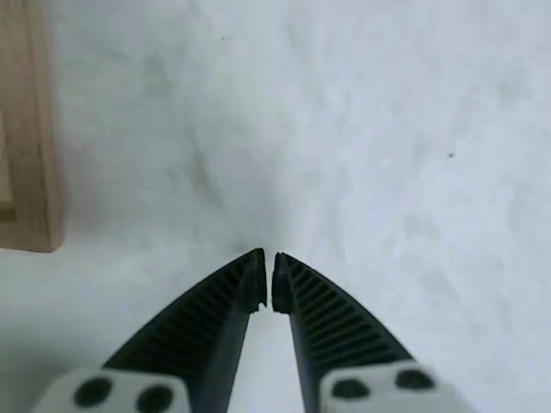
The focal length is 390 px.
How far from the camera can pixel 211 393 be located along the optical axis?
83 millimetres

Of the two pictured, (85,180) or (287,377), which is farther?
(287,377)

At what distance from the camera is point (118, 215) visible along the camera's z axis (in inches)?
4.85

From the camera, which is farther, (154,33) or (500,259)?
(500,259)

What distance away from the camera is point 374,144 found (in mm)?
115

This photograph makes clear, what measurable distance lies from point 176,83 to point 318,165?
0.153ft

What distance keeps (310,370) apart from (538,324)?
0.104 meters

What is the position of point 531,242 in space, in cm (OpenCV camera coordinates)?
(8.1, 1.2, 12.8)

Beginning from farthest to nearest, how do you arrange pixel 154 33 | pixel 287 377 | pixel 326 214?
pixel 287 377 > pixel 326 214 > pixel 154 33

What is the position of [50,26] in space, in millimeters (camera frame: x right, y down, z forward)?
(-62, -47, 102)

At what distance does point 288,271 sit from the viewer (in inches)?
4.45

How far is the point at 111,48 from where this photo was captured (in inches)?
4.11

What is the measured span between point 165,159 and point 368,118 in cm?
6.1

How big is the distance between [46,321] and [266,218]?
0.290 feet

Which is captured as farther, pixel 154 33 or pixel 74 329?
pixel 74 329

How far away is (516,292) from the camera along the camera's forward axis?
0.136 m

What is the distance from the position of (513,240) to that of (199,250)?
10.3 cm

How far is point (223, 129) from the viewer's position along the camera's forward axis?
0.113 meters

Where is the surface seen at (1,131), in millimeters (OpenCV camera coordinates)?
(-81, -22, 110)

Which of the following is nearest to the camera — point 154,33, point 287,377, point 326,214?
point 154,33

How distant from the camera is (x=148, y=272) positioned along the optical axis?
5.17 inches

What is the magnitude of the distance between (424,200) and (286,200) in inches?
1.72

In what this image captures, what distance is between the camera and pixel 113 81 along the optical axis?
0.108 m
